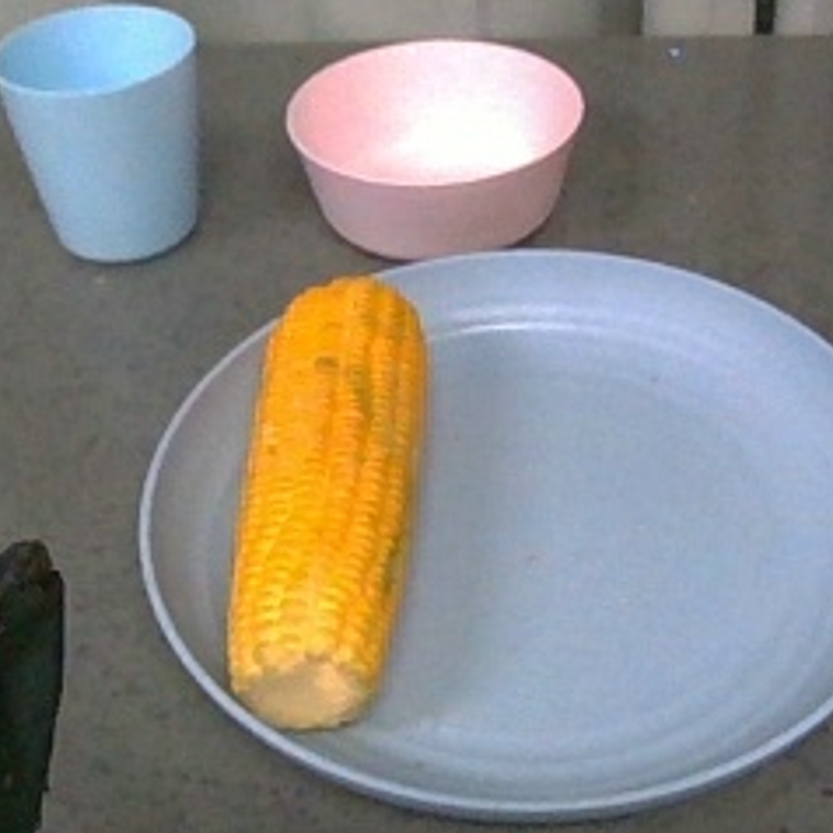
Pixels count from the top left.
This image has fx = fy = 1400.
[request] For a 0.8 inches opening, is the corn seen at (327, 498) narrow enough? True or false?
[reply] False
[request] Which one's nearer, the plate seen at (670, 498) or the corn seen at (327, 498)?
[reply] The corn
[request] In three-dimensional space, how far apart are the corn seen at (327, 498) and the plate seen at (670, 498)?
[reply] Roughly 4.5 inches
